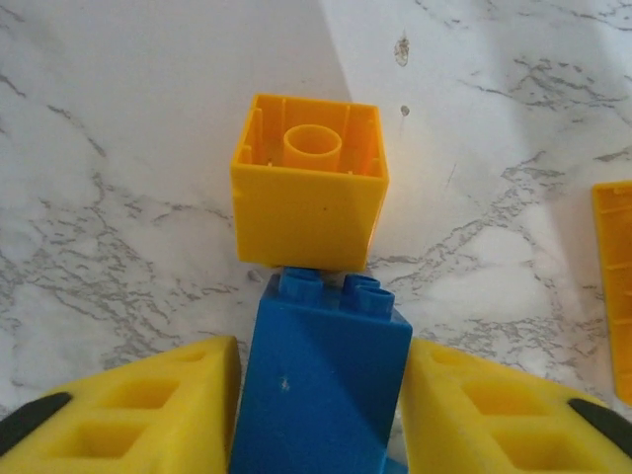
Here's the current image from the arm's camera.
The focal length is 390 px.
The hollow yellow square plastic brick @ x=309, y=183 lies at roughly 0.08 m from the camera.
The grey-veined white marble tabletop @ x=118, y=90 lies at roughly 0.10 m from the camera.
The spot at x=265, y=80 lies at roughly 0.10 m from the camera.
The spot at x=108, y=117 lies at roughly 0.10 m from the camera.
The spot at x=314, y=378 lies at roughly 0.08 m from the camera.
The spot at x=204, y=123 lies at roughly 0.10 m from the camera.
